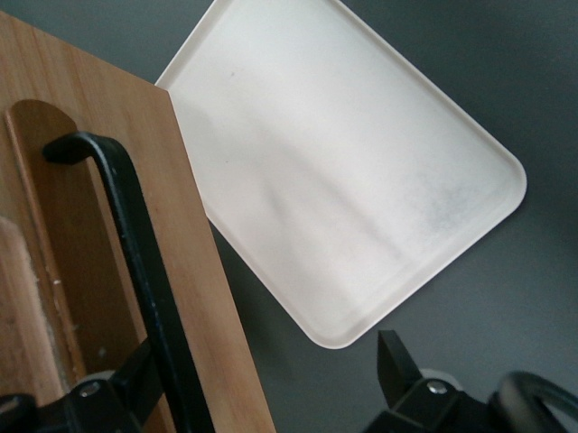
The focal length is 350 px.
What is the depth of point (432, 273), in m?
0.337
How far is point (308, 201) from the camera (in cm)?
38.1
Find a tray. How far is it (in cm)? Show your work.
Location: (348, 180)
Opposite edges: (217, 228), (412, 65)
Apparent span = √((412 − 217)² + (228 − 65)²) = 254 px
Real span ≈ 27.3 cm
Distance from the camera = focal length × real span ÷ apparent span = 350 × 27.3 ÷ 254 = 37.6 cm
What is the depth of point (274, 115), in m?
0.388
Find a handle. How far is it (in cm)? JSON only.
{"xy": [73, 148], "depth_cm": 14.0}
